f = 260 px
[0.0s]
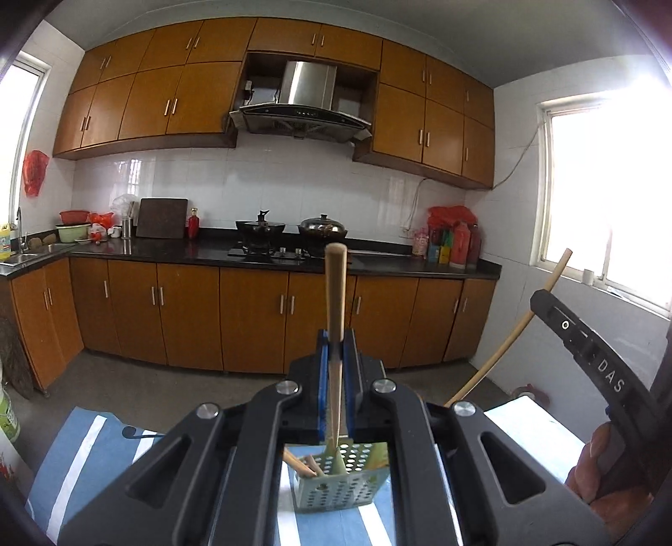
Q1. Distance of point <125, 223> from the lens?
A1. Roughly 1.40 metres.

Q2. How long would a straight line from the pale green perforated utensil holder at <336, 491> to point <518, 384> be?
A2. Roughly 1.77 metres.

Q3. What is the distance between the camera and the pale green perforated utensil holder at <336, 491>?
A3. Roughly 0.25 metres.

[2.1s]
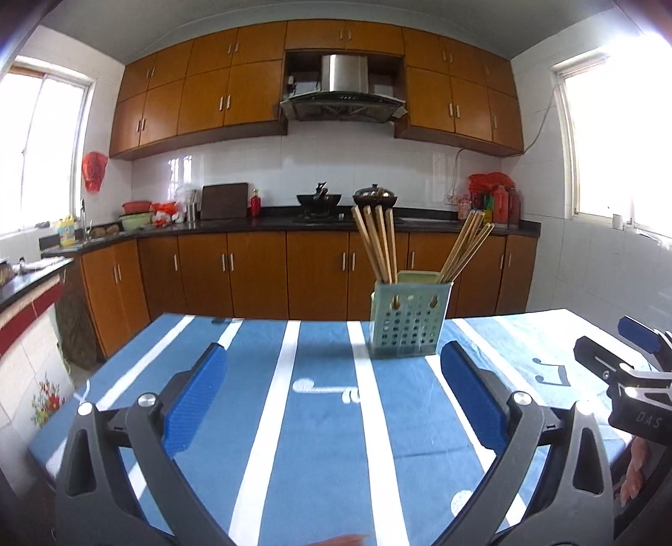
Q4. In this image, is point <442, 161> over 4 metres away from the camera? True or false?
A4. False.

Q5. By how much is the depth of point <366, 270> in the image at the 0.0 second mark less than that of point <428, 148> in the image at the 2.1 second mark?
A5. 0.48 metres.

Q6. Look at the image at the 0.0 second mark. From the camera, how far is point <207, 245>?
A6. Roughly 1.49 metres.

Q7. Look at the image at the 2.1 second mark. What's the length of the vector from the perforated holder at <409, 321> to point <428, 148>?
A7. Roughly 1.97 metres.

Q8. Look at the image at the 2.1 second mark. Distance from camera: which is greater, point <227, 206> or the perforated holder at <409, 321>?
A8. Point <227, 206>.

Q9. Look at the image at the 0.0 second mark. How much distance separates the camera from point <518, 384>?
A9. Roughly 1.36 metres.

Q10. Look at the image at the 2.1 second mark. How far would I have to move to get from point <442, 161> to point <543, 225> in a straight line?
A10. Roughly 1.00 metres.

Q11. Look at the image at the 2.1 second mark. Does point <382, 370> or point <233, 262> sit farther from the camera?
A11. Point <233, 262>.

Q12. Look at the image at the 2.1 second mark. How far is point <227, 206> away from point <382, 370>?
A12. Roughly 1.87 metres.

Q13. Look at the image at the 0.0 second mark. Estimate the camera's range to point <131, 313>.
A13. Roughly 1.15 metres.

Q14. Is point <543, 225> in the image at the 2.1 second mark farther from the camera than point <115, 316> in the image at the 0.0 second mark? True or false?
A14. True.

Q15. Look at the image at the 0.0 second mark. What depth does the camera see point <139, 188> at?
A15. Roughly 1.45 metres.

